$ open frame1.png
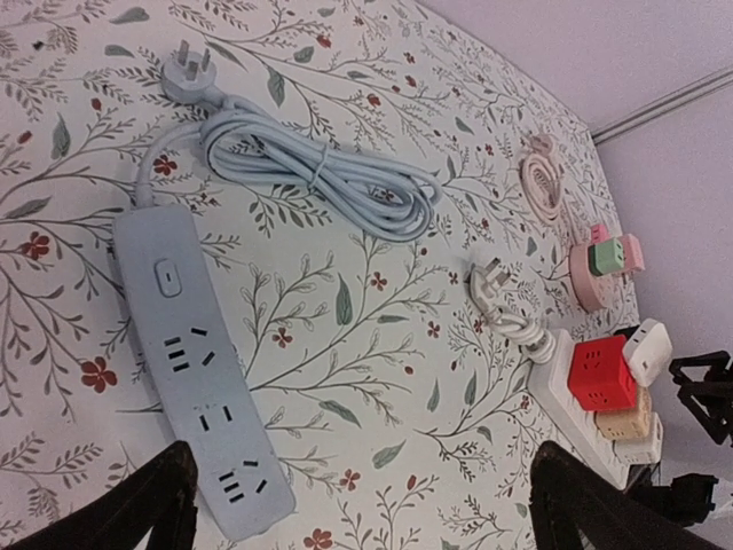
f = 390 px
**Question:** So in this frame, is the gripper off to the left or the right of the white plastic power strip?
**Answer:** left

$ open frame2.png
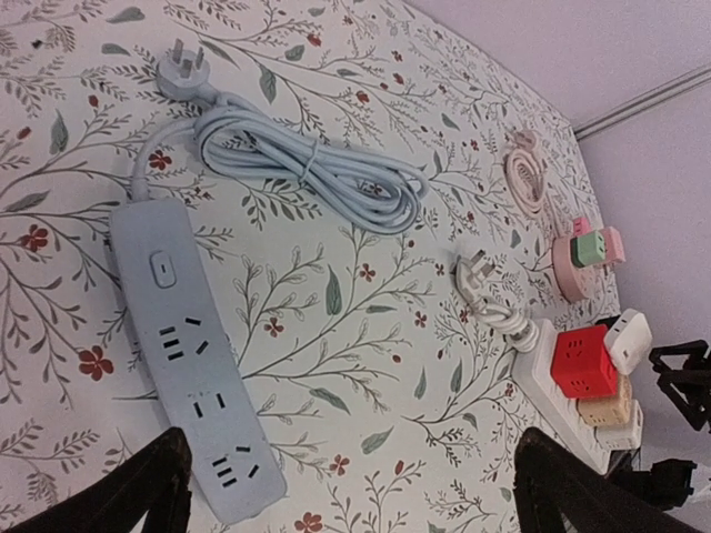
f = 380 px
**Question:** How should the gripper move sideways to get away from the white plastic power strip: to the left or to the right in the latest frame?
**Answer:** left

